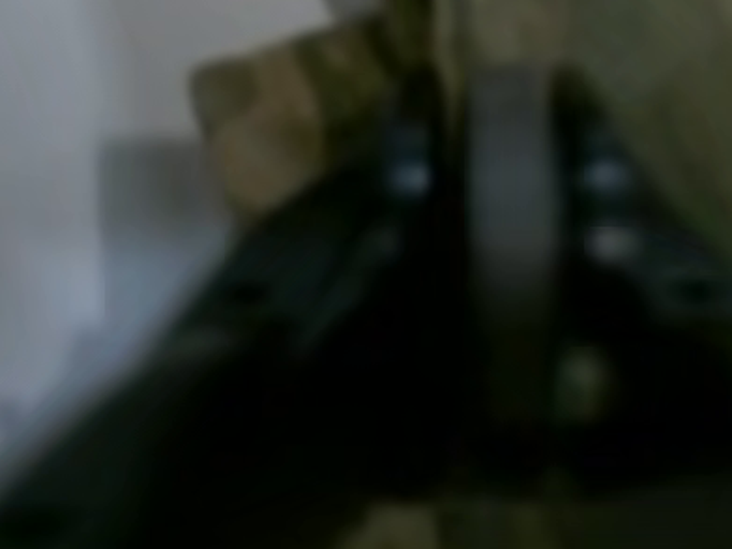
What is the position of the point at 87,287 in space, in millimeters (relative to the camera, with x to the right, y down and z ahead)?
(-44, 2, 169)

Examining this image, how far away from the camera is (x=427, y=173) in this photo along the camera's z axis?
10.2 cm

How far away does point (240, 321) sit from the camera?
85 mm

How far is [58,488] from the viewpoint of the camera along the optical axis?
0.227 ft

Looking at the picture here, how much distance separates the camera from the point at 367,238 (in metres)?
0.094

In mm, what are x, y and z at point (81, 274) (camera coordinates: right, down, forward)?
(-44, 0, 168)

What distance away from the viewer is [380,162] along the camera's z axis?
0.340 feet

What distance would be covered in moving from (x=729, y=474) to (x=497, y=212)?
0.123 ft

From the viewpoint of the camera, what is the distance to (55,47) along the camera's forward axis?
0.510ft

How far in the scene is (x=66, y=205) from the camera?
165mm

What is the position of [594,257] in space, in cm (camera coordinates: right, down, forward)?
(2.1, -0.2, 9.1)

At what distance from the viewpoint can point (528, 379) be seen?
0.102 m

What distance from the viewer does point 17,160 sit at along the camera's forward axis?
6.46 inches
